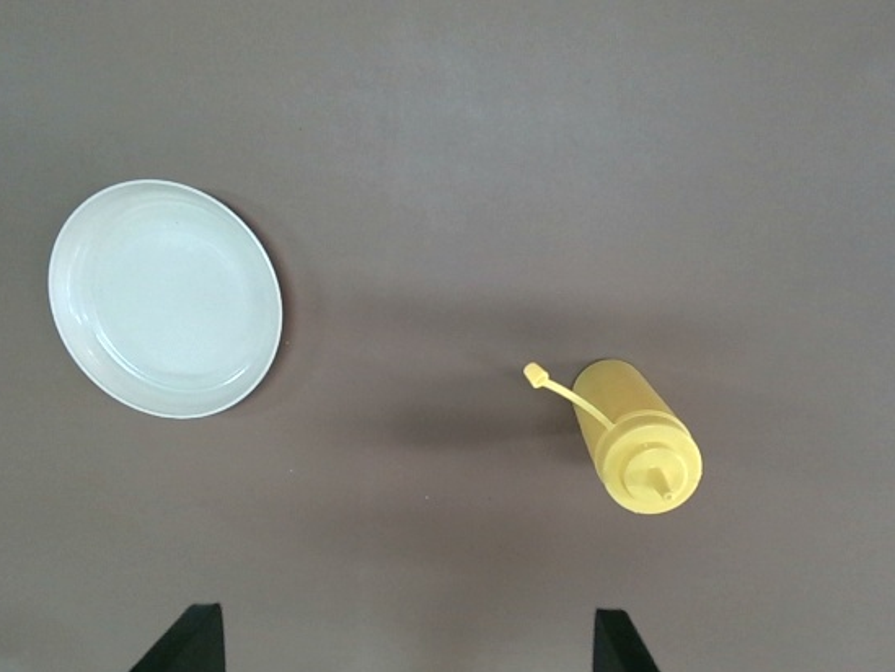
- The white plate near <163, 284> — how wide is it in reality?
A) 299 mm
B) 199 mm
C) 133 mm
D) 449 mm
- B
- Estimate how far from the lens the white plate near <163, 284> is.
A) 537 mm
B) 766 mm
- A
